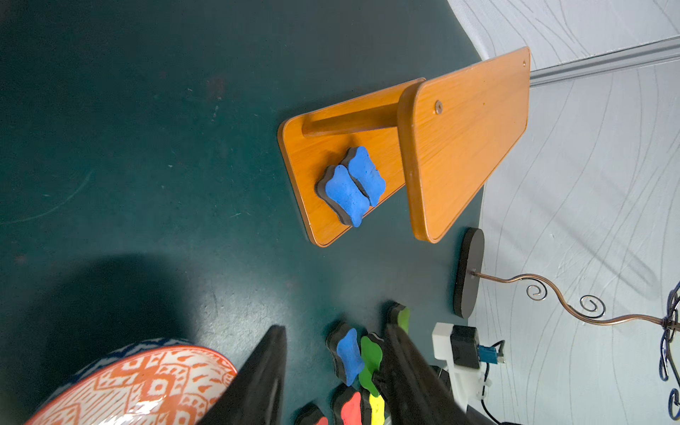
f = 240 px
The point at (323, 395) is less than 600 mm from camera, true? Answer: Yes.
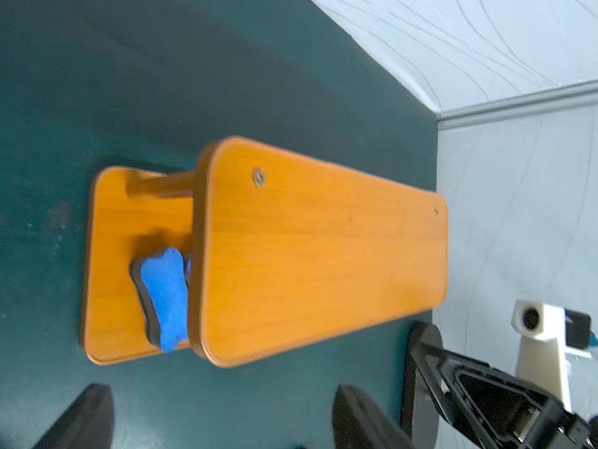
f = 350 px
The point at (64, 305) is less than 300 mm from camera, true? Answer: Yes.
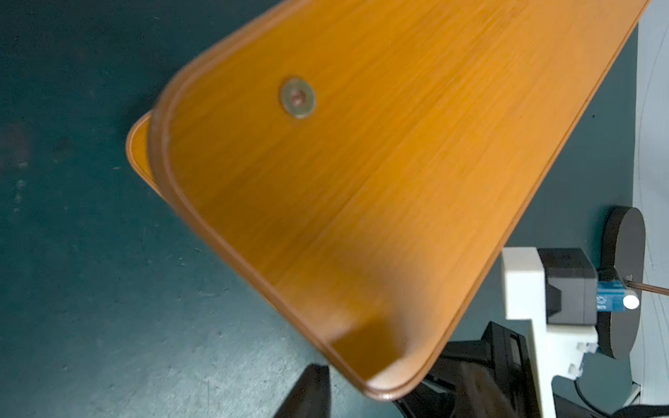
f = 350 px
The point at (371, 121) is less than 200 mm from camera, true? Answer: Yes.
